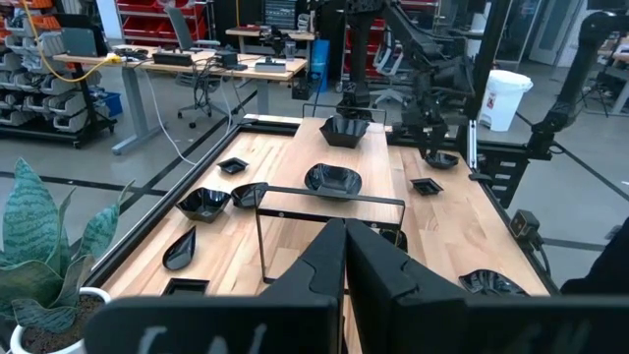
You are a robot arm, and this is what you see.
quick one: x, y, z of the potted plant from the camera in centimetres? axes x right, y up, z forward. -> (-28.3, -13.4, 33.5)
